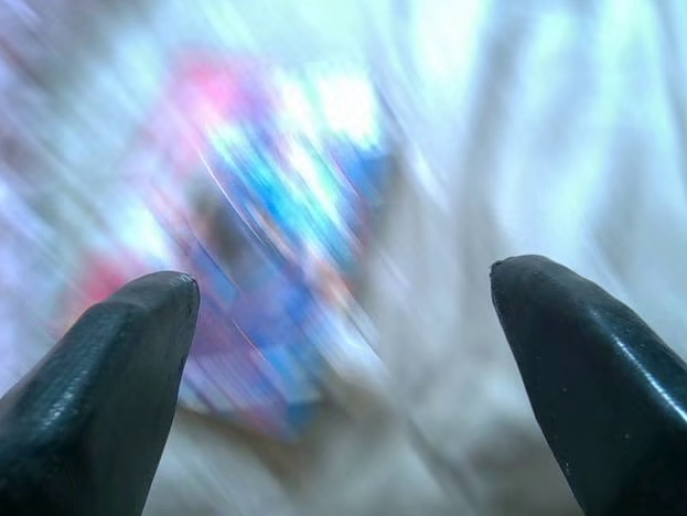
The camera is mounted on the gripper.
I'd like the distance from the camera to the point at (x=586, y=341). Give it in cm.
About 6.8 cm.
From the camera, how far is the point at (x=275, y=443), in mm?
235 mm from the camera.
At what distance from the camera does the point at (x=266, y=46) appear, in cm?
It's 30.2 cm away.
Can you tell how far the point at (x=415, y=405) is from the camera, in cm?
Estimated at 22.7 cm.
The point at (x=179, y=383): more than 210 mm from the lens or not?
no
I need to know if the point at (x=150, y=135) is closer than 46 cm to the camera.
yes
